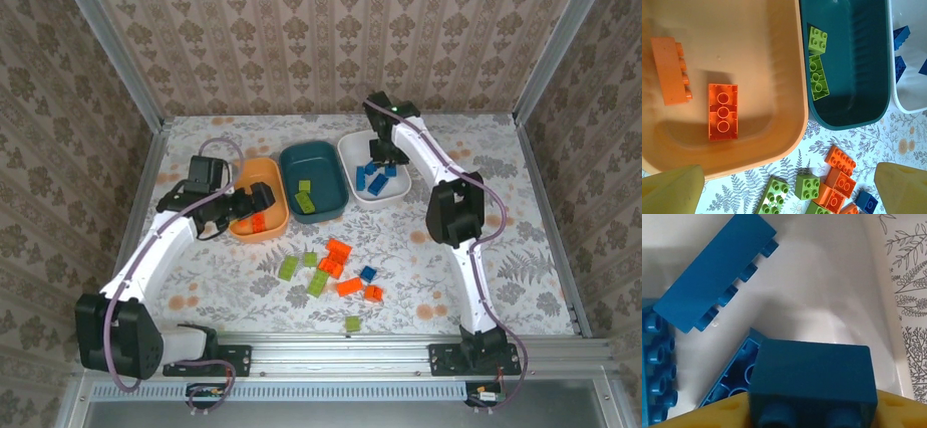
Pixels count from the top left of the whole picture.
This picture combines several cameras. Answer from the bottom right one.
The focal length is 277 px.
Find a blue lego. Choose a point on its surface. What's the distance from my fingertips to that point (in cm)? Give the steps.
Where the fingertips would meet: at (811, 403), depth ≈ 9.3 cm
Blue lego: at (812, 377), depth ≈ 7.2 cm
Ahead = object depth - fingertip depth = 7.2 - 9.3 = -2.1 cm
Right of the fingertips ≈ 0.0 cm
Down from the fingertips ≈ -1.5 cm
Straight-line distance = √(ahead² + right² + down²) = √((-2.1)² + 0.0² + (-1.5)²) = 2.6 cm
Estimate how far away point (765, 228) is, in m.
0.13
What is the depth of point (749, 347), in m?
0.14
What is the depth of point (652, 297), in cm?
15.3
